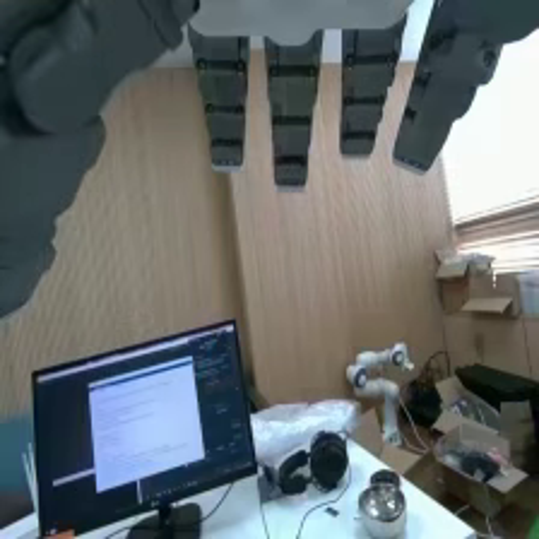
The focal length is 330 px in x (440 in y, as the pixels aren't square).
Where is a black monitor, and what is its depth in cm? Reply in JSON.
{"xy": [155, 424], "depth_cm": 88.3}
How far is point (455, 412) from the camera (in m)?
2.345
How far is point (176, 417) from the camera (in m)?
0.895
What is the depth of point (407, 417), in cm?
299.2
